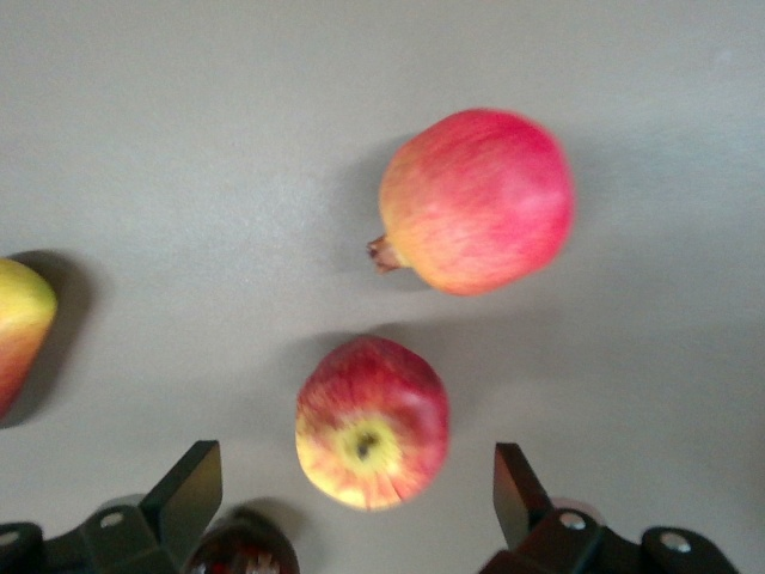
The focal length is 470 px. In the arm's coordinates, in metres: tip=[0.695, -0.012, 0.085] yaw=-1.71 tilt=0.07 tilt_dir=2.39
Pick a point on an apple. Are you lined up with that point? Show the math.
Apple: at (372, 422)
Spot straight below the gripper: (363, 435)
Error right in the image ≈ 0.003 m
Error up in the image ≈ 0.006 m
Image right, in the arm's axes = (cos(yaw), sin(yaw)) = (cos(-1.71), sin(-1.71)) = (-0.139, -0.990)
Image up, in the arm's axes = (-sin(yaw), cos(yaw)) = (0.990, -0.139)
Move = error right * image right + error up * image up = 0.003 * (-0.139, -0.990) + 0.006 * (0.990, -0.139) = (0.006, -0.004) m
New position = tip + move = (0.695, -0.012) + (0.006, -0.004) = (0.701, -0.016) m
Distance to move = sqrt(0.006^2 + (-0.004)^2) = 0.007 m
Lined up (within 0.02 m)? 0.007 < 0.02, so yes
